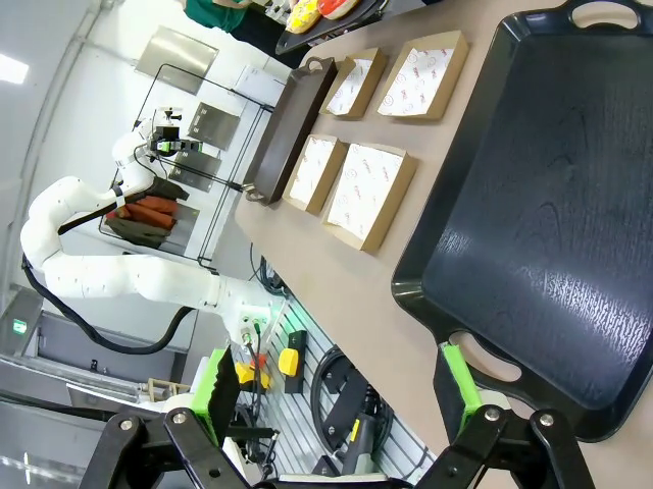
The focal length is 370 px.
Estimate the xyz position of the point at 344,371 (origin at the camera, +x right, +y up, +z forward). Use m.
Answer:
(0.032, -0.232, 0.701)

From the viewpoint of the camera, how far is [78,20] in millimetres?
2479

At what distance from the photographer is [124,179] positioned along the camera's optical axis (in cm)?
91.1

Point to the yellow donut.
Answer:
(304, 17)

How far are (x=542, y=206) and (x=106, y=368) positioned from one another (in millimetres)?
4963

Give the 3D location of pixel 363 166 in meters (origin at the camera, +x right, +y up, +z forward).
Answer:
(0.055, 0.131, 0.552)

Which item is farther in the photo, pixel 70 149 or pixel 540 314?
pixel 70 149

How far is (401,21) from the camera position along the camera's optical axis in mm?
628

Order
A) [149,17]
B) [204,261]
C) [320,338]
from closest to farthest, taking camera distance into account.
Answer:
[320,338]
[149,17]
[204,261]

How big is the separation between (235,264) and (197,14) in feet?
7.708

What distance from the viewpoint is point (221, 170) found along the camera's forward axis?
4.006 meters

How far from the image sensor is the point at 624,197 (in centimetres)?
23.3

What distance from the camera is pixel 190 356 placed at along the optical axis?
426.2 centimetres

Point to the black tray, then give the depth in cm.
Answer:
(552, 233), 28.9 cm

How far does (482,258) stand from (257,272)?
0.836 meters

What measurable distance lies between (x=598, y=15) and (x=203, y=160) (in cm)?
406.4

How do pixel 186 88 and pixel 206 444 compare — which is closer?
pixel 206 444

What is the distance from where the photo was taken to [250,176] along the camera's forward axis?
3.473ft

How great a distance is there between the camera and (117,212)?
11.526ft
